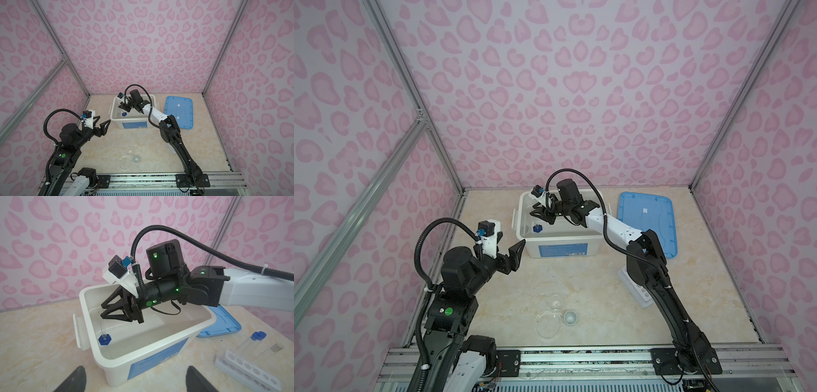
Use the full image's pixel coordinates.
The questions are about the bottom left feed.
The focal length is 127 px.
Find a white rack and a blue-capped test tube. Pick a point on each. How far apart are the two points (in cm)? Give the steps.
White rack: at (248, 372), depth ~ 36.8 cm
Blue-capped test tube: at (250, 346), depth ~ 34.5 cm
Gap across the image ~ 8.0 cm
Depth gap = 36.8 - 34.5 = 2.3 cm
Distance = sqrt(gap across the image**2 + depth gap**2) = sqrt(8.0**2 + 2.3**2) = 8.3 cm
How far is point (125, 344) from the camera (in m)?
0.440
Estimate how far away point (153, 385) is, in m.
0.359
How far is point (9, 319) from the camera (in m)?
0.464
